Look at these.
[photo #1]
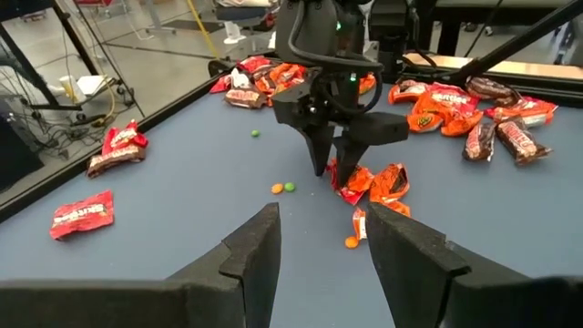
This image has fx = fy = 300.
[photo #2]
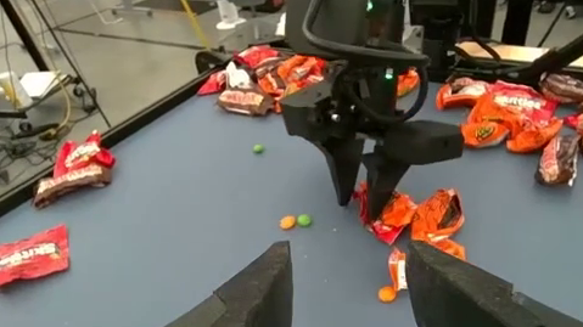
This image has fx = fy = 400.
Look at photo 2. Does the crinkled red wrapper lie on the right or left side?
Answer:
Left
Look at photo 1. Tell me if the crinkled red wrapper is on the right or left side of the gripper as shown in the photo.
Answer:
Left
